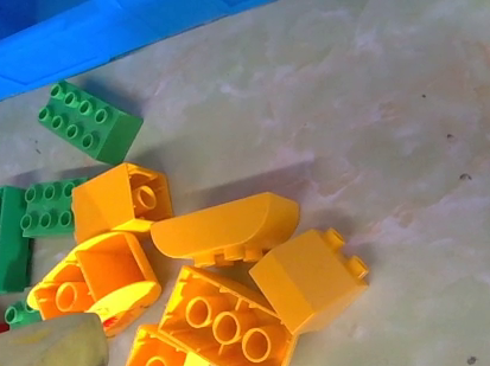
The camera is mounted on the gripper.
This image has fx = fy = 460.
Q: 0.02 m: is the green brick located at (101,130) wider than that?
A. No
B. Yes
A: B. Yes
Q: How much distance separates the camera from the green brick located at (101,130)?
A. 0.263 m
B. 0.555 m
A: A. 0.263 m
